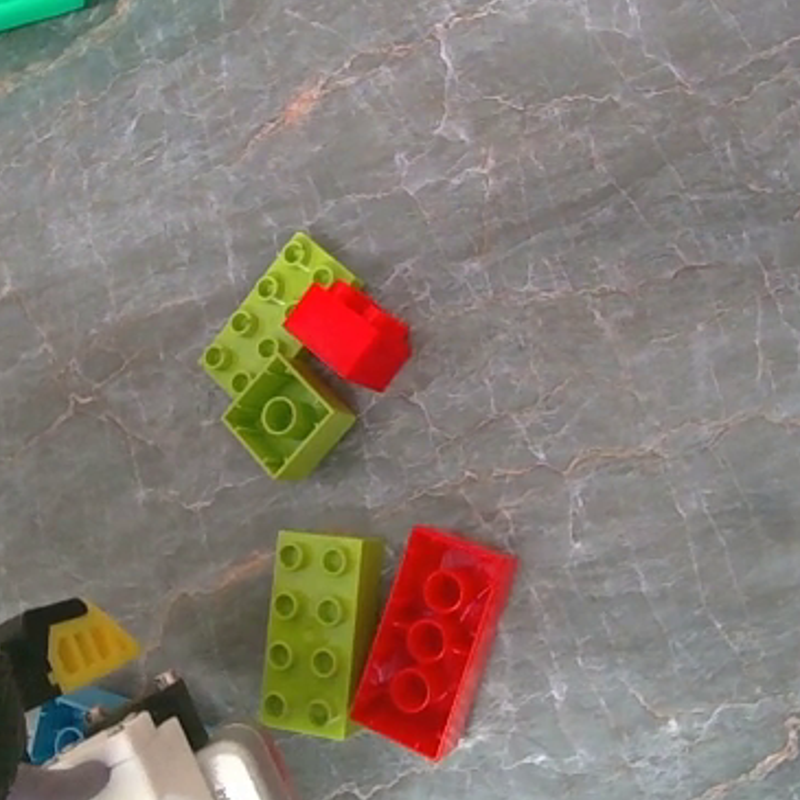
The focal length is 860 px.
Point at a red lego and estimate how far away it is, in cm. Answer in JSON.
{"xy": [448, 599], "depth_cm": 27.0}
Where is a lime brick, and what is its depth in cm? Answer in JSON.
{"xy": [325, 575], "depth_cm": 28.2}
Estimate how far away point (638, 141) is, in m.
0.29
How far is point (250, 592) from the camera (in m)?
0.31
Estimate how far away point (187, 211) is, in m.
0.35
